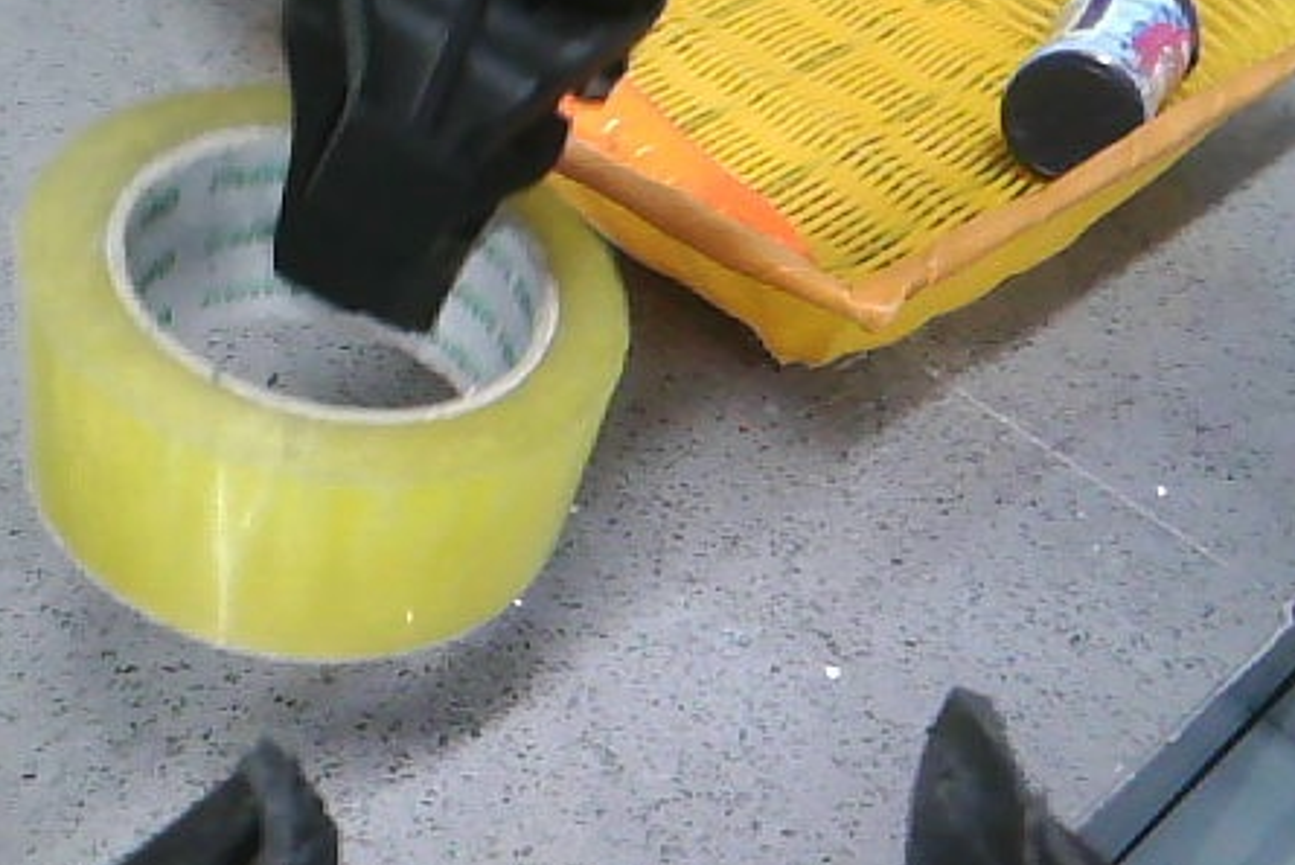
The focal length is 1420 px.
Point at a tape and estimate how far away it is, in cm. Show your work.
Location: (269, 519)
Endpoints: (22, 279), (573, 493)
Apparent size = sqrt((573 - 22)**2 + (493 - 279)**2) = 591 px
Physical size ~ 10.4 cm
Depth = focal length * physical size / apparent size = 1420 * 10.4 / 591 = 25.0 cm
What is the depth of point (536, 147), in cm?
25.8
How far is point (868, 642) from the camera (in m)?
0.357
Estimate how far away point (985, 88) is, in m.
0.531
